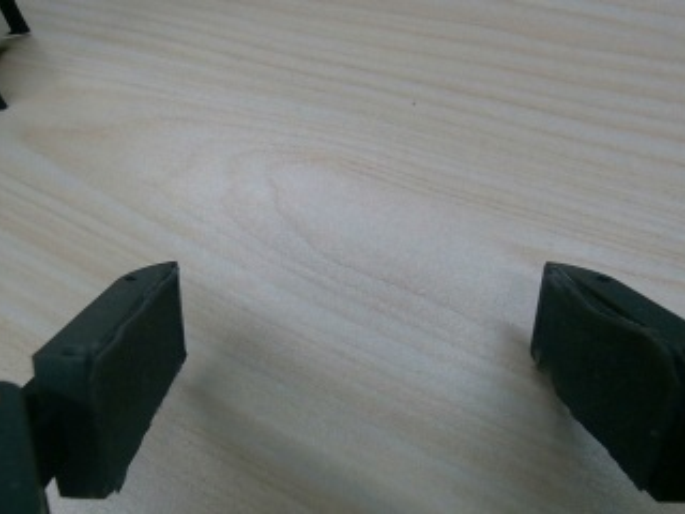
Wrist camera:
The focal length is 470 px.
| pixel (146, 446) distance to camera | 10 centimeters |
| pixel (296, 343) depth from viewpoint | 11 centimeters |
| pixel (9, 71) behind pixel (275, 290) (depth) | 5 centimeters |
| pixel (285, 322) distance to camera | 11 centimeters |
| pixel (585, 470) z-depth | 9 centimeters |
